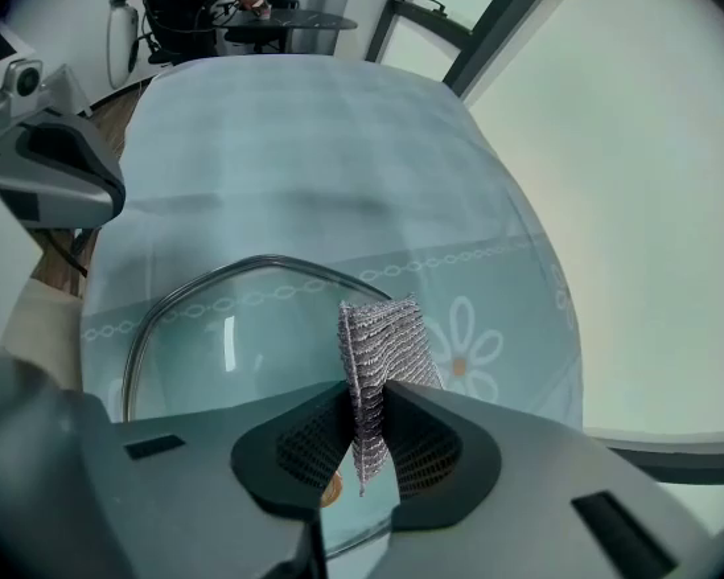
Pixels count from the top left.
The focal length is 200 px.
Which is nearest the camera out of the spot at pixel <411, 428> and the spot at pixel <323, 196>?
[A] the spot at pixel <323, 196>
[B] the spot at pixel <411, 428>
Answer: B
The spot at pixel <502, 381> — depth?
[A] 218 mm
[B] 131 mm
[C] 362 mm
Answer: A
whether the spot at pixel <206, 276> is farther from the viewer than the spot at pixel <452, 265>
[A] No
[B] Yes
Answer: A
Give the depth of the spot at pixel <296, 423> relative to the camera.
[A] 63 mm
[B] 34 mm
Answer: A
Let me know the depth of the spot at pixel <274, 198>.
[A] 101 mm
[B] 189 mm
Answer: B
Tell me the distance between the spot at pixel <206, 276> and the spot at pixel <452, 265>.
[A] 263 mm
[B] 448 mm
[C] 764 mm
[D] 1303 mm
Answer: A
I'd like to know the distance between the spot at pixel <296, 423> and the spot at pixel <411, 428>.
[A] 49 mm
[B] 23 mm
Answer: A
